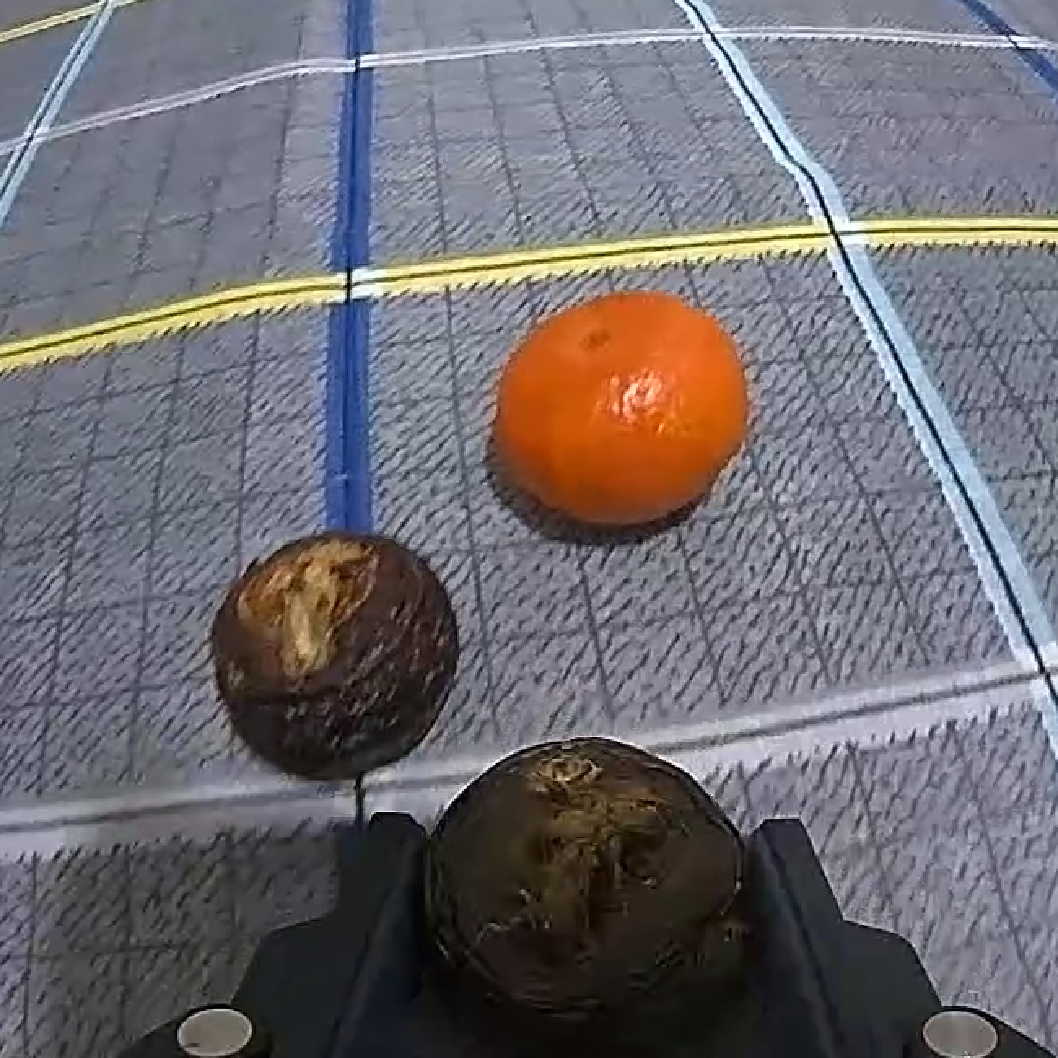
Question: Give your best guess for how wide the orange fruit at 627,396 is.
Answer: ~0.037m

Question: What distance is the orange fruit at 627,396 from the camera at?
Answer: ~0.139m

